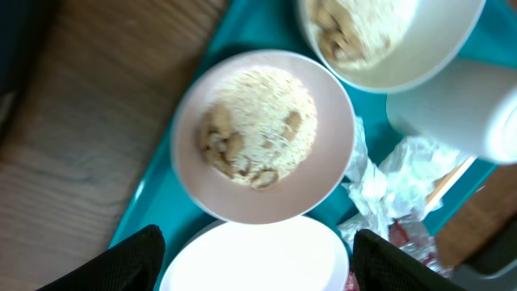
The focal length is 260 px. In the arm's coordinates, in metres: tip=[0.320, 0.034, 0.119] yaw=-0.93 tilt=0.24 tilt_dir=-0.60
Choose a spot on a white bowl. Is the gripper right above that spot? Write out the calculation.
White bowl: at (239, 204)
Where the gripper would land: (225, 138)
Gap right in the picture ~ 0.007 m
Gap up in the picture ~ -0.050 m
Picture right, in the arm's axes = (cos(yaw), sin(yaw)) = (cos(-0.93), sin(-0.93)) = (0.598, -0.802)
Picture up, in the arm's axes = (-sin(yaw), cos(yaw)) = (0.802, 0.598)
Move = gap right * picture right + gap up * picture up = 0.007 * (0.598, -0.802) + (-0.050) * (0.802, 0.598) = (-0.036, -0.036) m
New position = tip + move = (0.320, 0.034) + (-0.036, -0.036) = (0.284, -0.002) m
Length of the move = sqrt((-0.036)**2 + (-0.036)**2) = 0.051 m
Lined up (within 0.02 m)? 0.051 >= 0.02, so no
